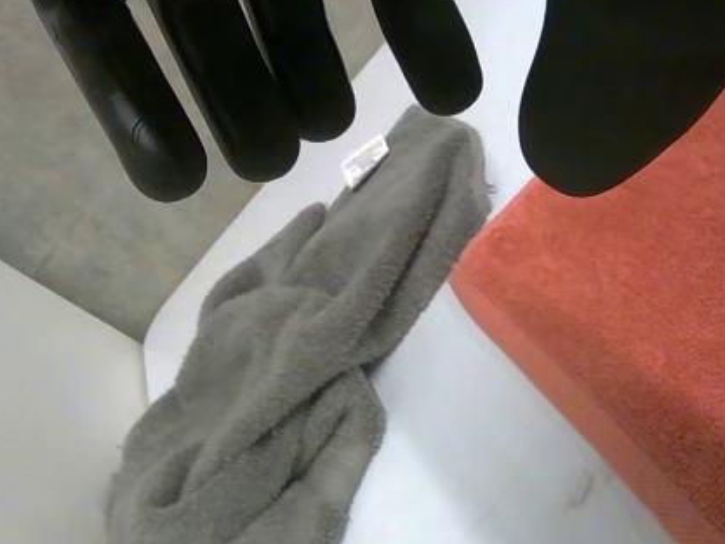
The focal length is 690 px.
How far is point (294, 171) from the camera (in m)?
0.752
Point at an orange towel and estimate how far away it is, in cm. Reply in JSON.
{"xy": [710, 310], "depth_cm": 28.9}
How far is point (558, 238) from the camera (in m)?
0.380
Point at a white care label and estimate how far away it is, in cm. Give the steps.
Pixel: (365, 159)
Endpoints: (344, 180), (385, 139)
Span in pixels = sqrt((385 - 344)**2 + (180 - 139)**2) = 58 px
Physical span ~ 4.8 cm
Depth = focal length * physical span / span in pixels = 690 * 4.8 / 58 = 57.1 cm
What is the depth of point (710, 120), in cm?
35.3
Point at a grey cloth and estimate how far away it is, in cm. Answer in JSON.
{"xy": [242, 466], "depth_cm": 38.4}
